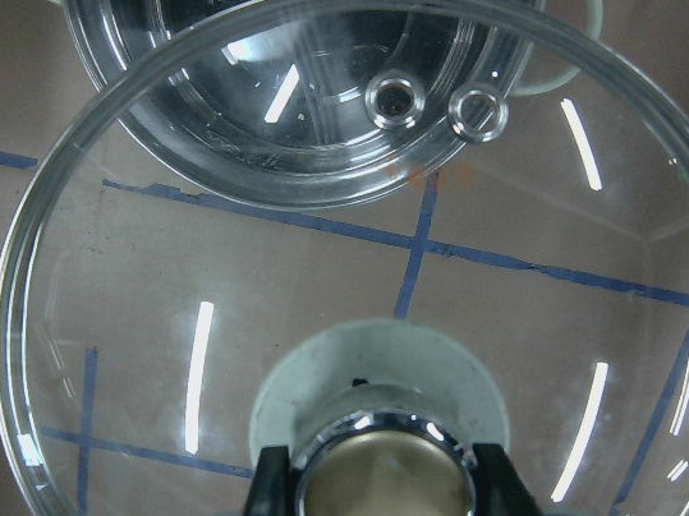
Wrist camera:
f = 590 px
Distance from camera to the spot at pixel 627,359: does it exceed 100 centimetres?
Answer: No.
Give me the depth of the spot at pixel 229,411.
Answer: About 50.3 centimetres.
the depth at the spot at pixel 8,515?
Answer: About 52.9 centimetres.
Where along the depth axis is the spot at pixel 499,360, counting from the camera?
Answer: About 49.5 centimetres.
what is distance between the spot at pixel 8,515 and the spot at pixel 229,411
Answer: About 23.2 centimetres.
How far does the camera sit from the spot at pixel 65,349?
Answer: About 48.5 centimetres.
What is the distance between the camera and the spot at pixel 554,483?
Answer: About 52.4 centimetres.
